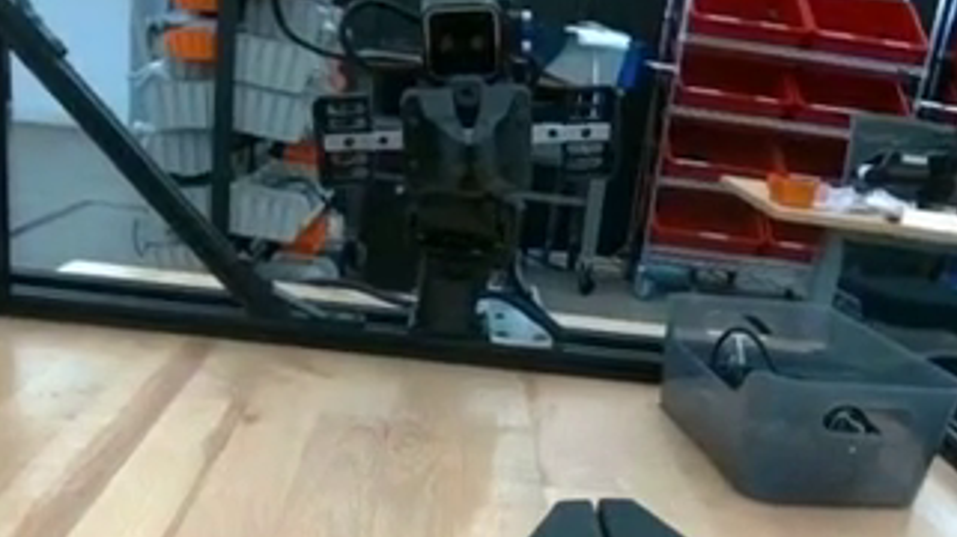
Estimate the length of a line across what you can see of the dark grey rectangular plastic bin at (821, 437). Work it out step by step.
True size: about 18.6 cm
Edge pixels: (664, 392), (949, 418)
Size in pixels = sqrt((949 - 664)^2 + (418 - 392)^2) = 286 px
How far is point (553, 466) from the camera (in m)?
0.59
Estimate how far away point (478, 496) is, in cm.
53.4
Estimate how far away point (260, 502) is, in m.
0.49
